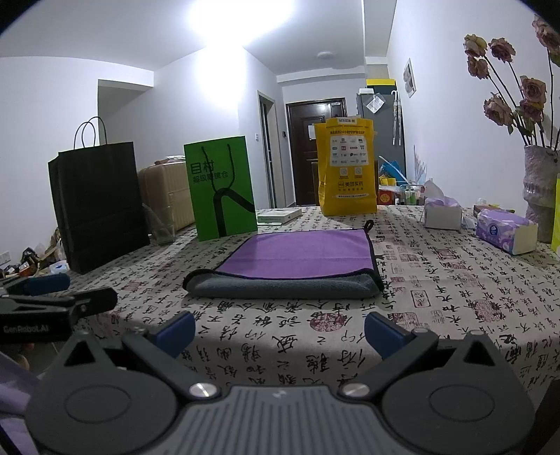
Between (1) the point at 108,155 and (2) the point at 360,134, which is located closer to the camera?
(1) the point at 108,155

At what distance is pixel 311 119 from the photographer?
14.721ft

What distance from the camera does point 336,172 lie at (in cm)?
73.8

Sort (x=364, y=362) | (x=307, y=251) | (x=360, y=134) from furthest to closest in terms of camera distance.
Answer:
(x=360, y=134), (x=307, y=251), (x=364, y=362)

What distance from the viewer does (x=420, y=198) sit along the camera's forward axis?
1.998 m

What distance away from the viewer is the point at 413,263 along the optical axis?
40.4 cm

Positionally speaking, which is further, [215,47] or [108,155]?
[215,47]

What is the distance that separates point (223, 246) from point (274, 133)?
13.587 feet

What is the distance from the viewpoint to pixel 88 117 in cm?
201.0

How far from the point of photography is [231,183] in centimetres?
66.3

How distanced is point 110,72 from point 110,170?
10.020ft

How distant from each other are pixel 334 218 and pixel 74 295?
27.78 inches

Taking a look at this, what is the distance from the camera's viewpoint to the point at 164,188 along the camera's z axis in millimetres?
719

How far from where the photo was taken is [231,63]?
2.605m

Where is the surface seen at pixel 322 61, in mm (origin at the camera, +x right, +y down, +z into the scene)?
(695, -3242, 3495)

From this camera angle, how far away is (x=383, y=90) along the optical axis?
2674mm

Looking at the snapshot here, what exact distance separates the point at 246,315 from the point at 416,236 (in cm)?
43.2

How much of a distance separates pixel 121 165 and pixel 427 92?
2036 millimetres

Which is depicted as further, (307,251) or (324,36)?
(324,36)

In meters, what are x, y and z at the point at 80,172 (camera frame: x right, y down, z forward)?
(-0.508, -0.202, 0.488)

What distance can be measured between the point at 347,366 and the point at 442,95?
1.752m

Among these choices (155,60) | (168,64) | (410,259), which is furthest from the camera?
(168,64)

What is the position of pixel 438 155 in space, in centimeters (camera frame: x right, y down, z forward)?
(113.2, -70.2, 153.5)
